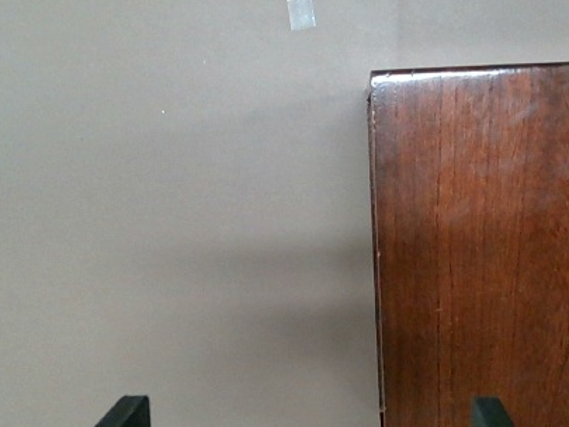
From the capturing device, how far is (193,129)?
1.796ft

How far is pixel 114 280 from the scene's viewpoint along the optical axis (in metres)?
0.584

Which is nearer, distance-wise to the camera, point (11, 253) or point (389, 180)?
point (389, 180)

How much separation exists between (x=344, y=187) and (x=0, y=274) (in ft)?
1.208

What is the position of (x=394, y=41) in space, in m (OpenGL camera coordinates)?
(0.105, 0.165, -0.510)

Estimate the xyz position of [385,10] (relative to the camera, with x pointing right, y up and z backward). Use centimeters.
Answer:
(9.6, 19.3, -50.6)

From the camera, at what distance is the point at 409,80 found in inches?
12.53

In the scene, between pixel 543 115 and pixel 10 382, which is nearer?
pixel 543 115

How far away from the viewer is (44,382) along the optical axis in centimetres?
61.4

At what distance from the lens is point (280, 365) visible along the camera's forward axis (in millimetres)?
579

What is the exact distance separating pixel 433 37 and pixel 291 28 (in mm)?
136

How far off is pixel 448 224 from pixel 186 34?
0.334 meters

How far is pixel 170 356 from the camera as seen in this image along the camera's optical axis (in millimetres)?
592

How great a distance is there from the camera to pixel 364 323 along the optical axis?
560 mm

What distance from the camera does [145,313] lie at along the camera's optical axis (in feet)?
1.925

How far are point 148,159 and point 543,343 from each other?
1.307ft

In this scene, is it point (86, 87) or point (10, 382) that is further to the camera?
point (10, 382)

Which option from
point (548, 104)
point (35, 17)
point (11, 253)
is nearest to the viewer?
point (548, 104)

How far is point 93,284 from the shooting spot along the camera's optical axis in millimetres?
588

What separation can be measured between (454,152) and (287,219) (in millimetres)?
255

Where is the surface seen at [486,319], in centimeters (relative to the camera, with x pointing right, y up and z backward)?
(12.9, -6.8, -33.6)

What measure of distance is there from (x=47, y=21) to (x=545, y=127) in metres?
0.469

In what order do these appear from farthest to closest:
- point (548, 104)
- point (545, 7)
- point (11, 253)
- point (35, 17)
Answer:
point (11, 253) → point (35, 17) → point (545, 7) → point (548, 104)
